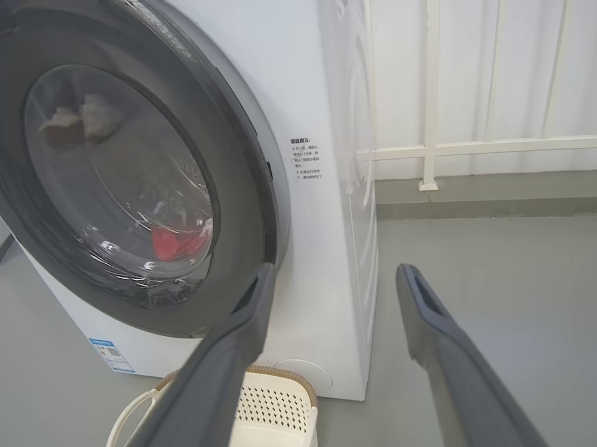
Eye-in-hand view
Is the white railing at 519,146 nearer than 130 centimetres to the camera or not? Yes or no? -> yes
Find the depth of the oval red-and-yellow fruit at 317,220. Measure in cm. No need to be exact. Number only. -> not in the image
